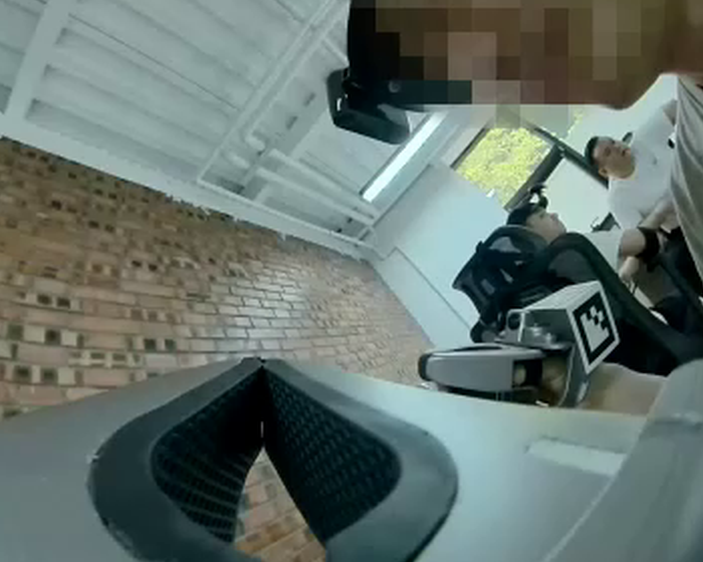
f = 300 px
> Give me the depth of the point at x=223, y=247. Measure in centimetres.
It's 152.5 cm away.
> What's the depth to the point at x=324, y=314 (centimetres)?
Depth: 189.1 cm.
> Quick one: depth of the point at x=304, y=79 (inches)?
The depth is 69.9 in.
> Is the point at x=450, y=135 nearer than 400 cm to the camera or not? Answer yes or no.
yes
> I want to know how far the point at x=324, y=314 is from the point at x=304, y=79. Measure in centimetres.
Roughly 157.8 cm.
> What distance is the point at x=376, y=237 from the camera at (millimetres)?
Depth: 3371 mm.
